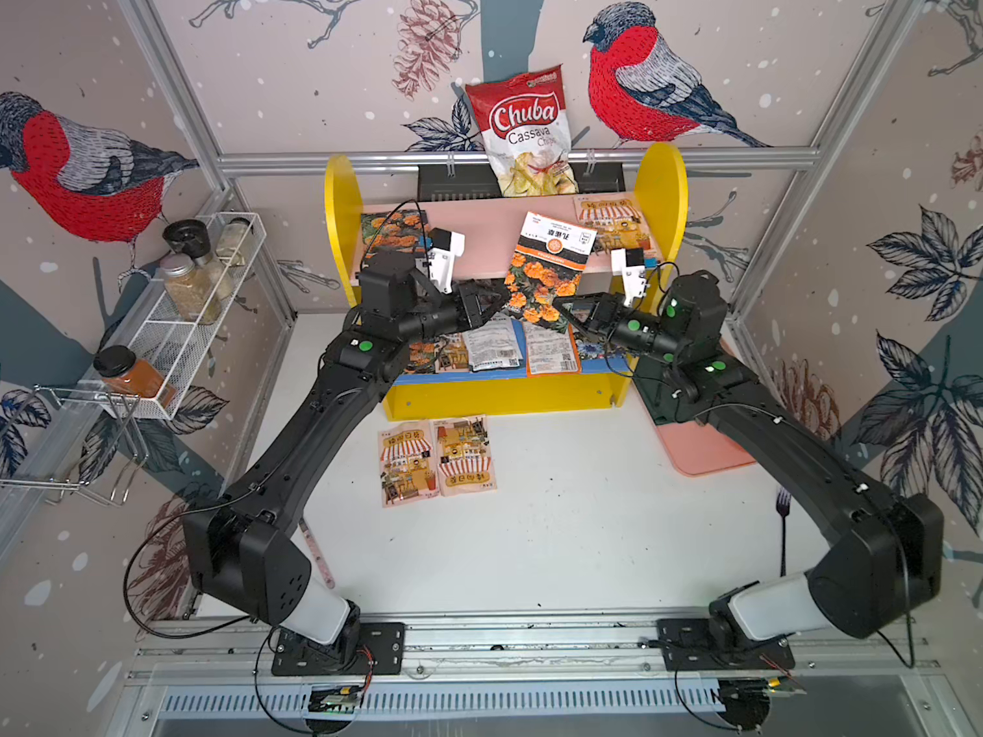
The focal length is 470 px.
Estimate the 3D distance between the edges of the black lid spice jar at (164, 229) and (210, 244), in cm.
7.7
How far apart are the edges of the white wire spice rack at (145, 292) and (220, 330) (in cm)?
12.5
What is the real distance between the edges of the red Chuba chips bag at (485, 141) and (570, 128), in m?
0.163
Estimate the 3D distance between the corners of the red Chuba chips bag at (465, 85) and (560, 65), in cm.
17.8
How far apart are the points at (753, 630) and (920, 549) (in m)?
0.274
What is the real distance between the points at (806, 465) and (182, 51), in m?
1.101
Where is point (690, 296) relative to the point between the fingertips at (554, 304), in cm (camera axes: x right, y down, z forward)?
14.5, 0.4, -14.3
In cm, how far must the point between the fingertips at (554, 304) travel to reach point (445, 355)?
30.8
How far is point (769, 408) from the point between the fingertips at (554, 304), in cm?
31.4
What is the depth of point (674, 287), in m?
0.582
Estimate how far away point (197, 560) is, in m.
0.436
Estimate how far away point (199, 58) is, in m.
0.818
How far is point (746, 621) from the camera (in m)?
0.625
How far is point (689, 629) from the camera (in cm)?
75.4
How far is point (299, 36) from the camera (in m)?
0.818
